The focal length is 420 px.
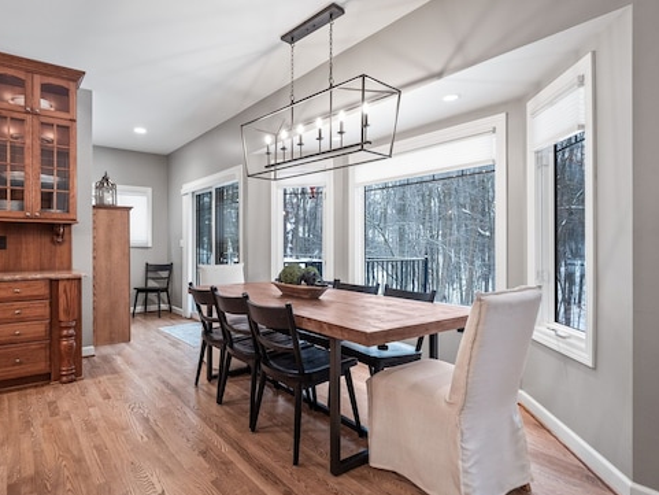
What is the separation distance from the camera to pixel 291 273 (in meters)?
2.97

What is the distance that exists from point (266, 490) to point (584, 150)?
8.12 feet

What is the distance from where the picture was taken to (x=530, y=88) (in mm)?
2916

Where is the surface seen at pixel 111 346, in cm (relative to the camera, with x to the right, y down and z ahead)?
(-243, 110, 448)

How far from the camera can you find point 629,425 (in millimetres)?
1993

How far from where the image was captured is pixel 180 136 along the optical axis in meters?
5.82

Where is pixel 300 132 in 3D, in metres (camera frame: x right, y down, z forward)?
(-0.20, -0.78, 2.80)

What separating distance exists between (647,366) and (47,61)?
455 centimetres

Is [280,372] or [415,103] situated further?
[415,103]

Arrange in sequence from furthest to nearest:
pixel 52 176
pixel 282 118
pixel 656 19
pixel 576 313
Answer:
pixel 282 118 → pixel 52 176 → pixel 576 313 → pixel 656 19

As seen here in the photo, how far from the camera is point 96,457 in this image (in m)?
2.14

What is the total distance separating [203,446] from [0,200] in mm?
2604

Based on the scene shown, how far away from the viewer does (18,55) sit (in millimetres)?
3193

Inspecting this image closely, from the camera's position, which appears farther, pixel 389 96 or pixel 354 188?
pixel 354 188

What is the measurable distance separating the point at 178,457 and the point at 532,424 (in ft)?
7.10

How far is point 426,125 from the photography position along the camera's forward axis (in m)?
3.72

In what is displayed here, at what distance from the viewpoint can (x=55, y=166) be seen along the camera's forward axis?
3.42 metres

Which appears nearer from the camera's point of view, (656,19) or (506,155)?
(656,19)

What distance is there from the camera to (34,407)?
8.99 ft

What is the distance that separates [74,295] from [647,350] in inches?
144

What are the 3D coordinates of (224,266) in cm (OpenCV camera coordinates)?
(-109, 19, 420)

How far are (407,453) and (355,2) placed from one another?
2681 mm

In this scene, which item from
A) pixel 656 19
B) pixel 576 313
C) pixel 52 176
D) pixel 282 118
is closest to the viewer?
pixel 656 19
